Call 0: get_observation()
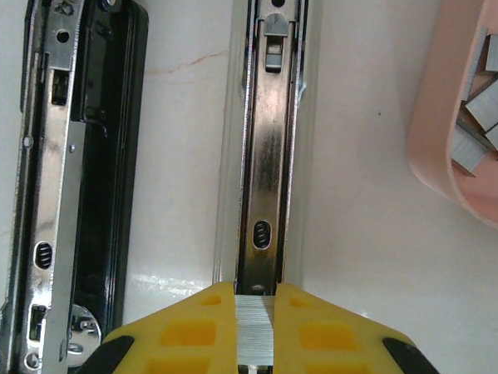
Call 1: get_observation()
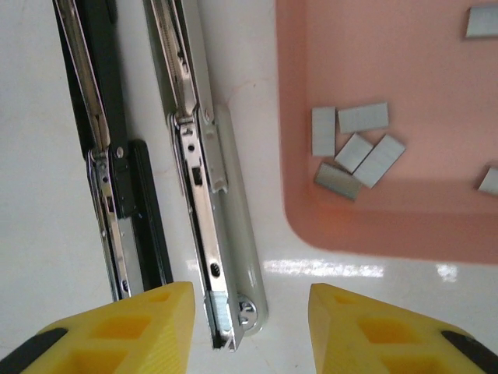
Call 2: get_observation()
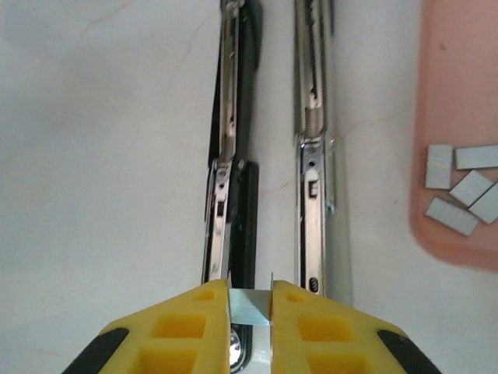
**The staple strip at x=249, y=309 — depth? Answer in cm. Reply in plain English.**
Maybe 8.8 centimeters.

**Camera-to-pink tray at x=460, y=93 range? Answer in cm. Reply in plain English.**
That's 17.8 centimeters.

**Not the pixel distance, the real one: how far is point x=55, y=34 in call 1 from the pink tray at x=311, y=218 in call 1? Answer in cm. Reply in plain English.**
Close to 20.9 centimeters.

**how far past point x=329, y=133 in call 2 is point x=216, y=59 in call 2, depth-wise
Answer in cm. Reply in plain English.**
Point x=216, y=59 in call 2 is farther by 7.4 centimeters.

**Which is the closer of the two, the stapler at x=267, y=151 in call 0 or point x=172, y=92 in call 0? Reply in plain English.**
The stapler at x=267, y=151 in call 0 is in front.

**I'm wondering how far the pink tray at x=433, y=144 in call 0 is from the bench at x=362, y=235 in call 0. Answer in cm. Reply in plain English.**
Close to 5.0 centimeters.

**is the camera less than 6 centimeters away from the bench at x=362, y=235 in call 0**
No

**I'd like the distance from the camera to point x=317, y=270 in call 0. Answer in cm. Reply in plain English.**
Point x=317, y=270 in call 0 sits about 13.2 centimeters away.

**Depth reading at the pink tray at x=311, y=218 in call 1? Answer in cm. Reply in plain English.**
Around 15.7 centimeters.

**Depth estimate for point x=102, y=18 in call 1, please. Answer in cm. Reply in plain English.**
Close to 17.7 centimeters.

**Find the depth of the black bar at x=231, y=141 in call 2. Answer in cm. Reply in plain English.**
Close to 21.5 centimeters.

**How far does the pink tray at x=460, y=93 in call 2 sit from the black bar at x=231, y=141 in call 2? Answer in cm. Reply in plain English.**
Best guess: 14.3 centimeters.

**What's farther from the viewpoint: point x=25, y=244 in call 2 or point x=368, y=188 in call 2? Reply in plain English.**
Farther: point x=25, y=244 in call 2

